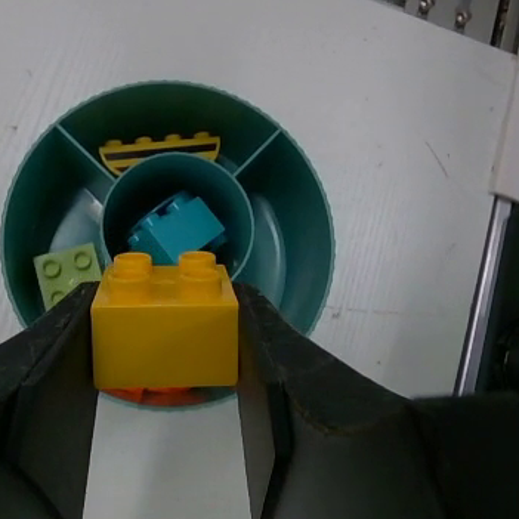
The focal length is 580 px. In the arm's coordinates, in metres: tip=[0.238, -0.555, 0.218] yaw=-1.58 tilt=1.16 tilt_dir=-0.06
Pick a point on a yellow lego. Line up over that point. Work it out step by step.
Yellow lego: at (163, 320)
Going straight down, the gripper lands at: (166, 296)
Error right in the picture ≈ -0.003 m
Error up in the picture ≈ -0.009 m
Picture right, in the arm's axes = (cos(yaw), sin(yaw)) = (cos(-1.58), sin(-1.58)) = (-0.009, -1.000)
Picture up, in the arm's axes = (-sin(yaw), cos(yaw)) = (1.000, -0.009)
Move = error right × picture right + error up × picture up = -0.003 × (-0.009, -1.000) + (-0.009) × (1.000, -0.009) = (-0.009, 0.003) m
New position = tip + move = (0.238, -0.555) + (-0.009, 0.003) = (0.229, -0.552) m
Length of the move = √((-0.009)² + 0.003²) = 0.009 m
Already lined up (within 0.02 m)? 0.009 < 0.02, so yes
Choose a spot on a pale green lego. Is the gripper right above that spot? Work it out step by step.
Pale green lego: at (64, 269)
Going straight down, the gripper lands at: (166, 296)
Error right in the picture ≈ -0.041 m
Error up in the picture ≈ 0.037 m
Picture right, in the arm's axes = (cos(yaw), sin(yaw)) = (cos(-1.58), sin(-1.58)) = (-0.009, -1.000)
Picture up, in the arm's axes = (-sin(yaw), cos(yaw)) = (1.000, -0.009)
Move = error right × picture right + error up × picture up = -0.041 × (-0.009, -1.000) + 0.037 × (1.000, -0.009) = (0.037, 0.041) m
New position = tip + move = (0.238, -0.555) + (0.037, 0.041) = (0.275, -0.514) m
Length of the move = √(0.037² + 0.041²) = 0.055 m
Lined up (within 0.02 m)? 0.055 ≥ 0.02, so no
